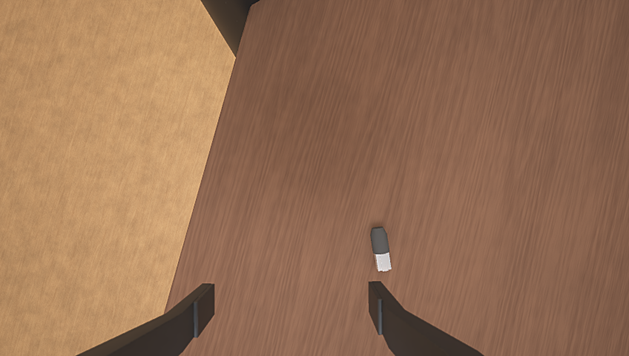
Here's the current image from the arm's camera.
**Question:** The plug, left or right of the fingertips, and how much (centimetres)? Roughly is fine. Spell it out.
**Answer:** Seven centimetres to the right

**Question:** Closer to the TCP: the spot at (249,316) or the spot at (564,63)?
**Answer:** The spot at (249,316)

**Question:** Report fingertip-to-spot at (469,163) range. Answer in centimetres. Roughly is fine. Spell it out.
**Answer:** Twenty centimetres

**Question:** How far does the TCP still need to travel forward to reach the level of the plug (centimetres)? Roughly is fine. Spell it out.
**Answer:** Ten centimetres

